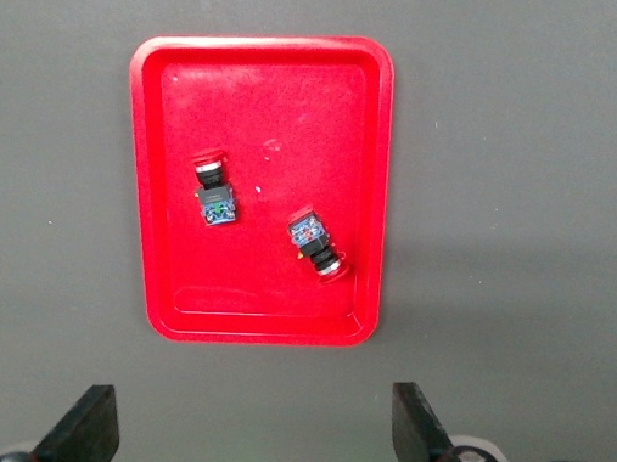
(1) distance from camera to the red tray (cm)? Roughly is fine.
Solution: 50 cm.
(2) The red tray width (cm)? Roughly is fine.
Solution: 26 cm.
